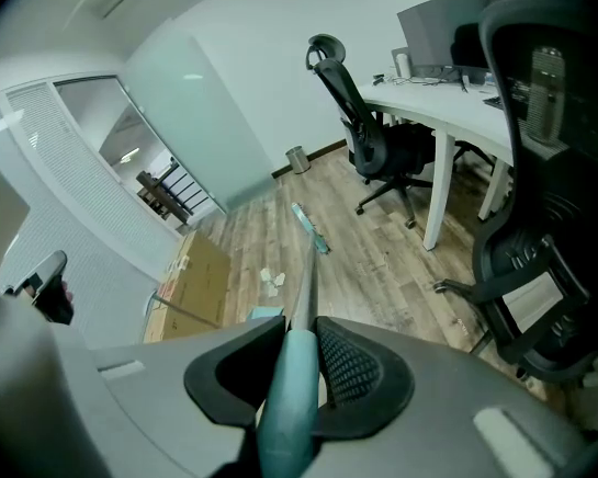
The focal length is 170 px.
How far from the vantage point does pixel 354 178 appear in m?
1.531

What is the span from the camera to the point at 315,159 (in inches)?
85.44

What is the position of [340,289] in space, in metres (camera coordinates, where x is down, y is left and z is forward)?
(0.301, -0.244, 0.931)

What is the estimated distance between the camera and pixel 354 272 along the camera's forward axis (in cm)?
96.0

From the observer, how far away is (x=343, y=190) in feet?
4.859

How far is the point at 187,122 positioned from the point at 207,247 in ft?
4.834

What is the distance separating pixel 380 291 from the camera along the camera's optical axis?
0.826 m

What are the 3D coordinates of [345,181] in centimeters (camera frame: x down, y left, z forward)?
(-57.6, -45.9, 156.2)

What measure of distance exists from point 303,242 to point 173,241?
1176 mm

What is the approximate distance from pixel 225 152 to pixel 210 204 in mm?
1267

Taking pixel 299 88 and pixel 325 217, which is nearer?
pixel 325 217

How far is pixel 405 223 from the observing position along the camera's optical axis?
976mm

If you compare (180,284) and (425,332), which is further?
(180,284)

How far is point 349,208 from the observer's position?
130.4 cm

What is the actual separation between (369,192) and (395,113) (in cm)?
82.6

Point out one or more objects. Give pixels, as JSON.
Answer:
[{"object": "broom handle", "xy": [285, 425]}, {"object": "teal dustpan", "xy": [264, 315]}]

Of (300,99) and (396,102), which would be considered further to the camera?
(300,99)

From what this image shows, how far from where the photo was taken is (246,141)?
1.728 metres
